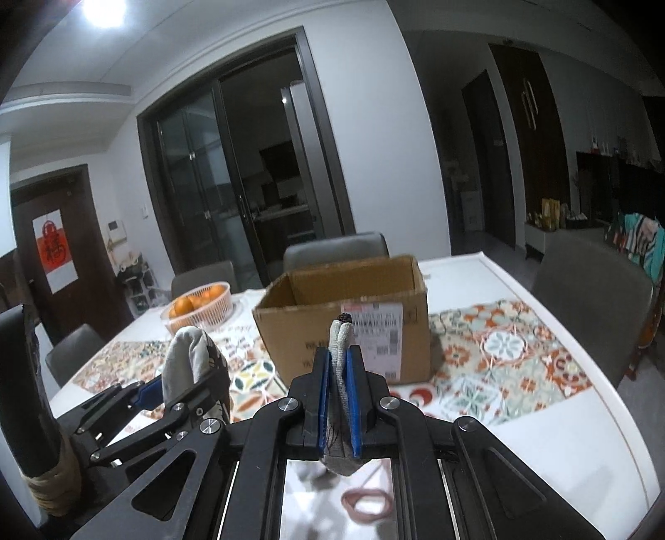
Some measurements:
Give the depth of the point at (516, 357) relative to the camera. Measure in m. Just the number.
0.319
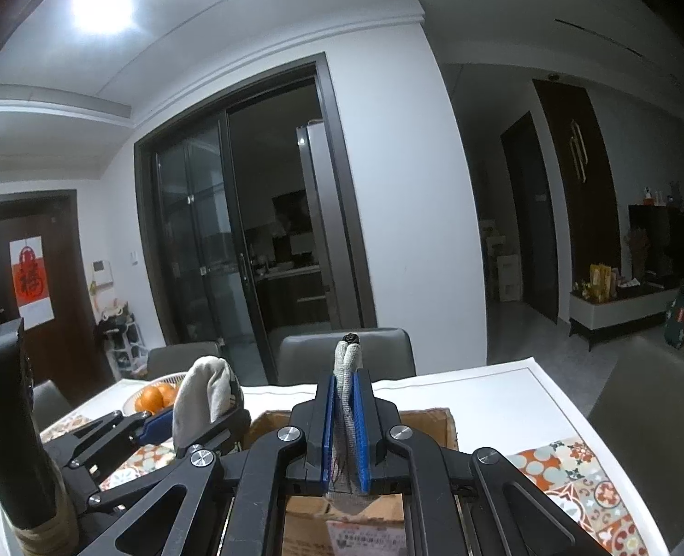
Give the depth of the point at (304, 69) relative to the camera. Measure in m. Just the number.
1.320
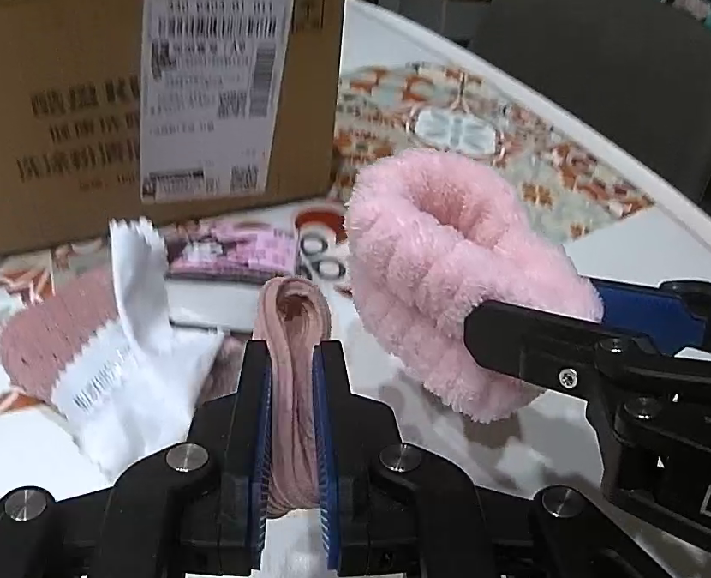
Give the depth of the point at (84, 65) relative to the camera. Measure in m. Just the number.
0.202
